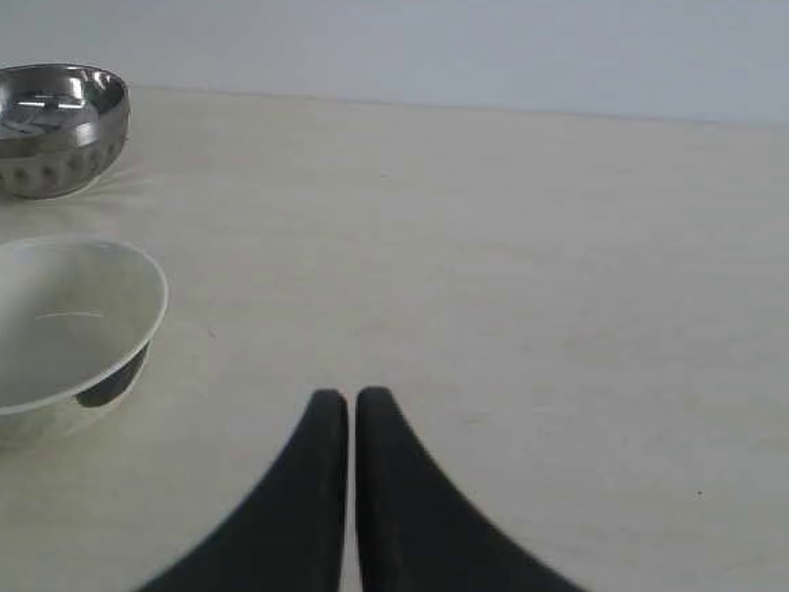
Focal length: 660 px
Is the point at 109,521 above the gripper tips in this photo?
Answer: No
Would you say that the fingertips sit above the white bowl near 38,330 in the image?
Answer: No
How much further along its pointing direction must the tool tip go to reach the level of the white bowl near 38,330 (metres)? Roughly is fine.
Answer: ~0.24 metres
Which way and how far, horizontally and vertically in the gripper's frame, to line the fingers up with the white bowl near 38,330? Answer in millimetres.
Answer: Left by 178 millimetres / down by 100 millimetres
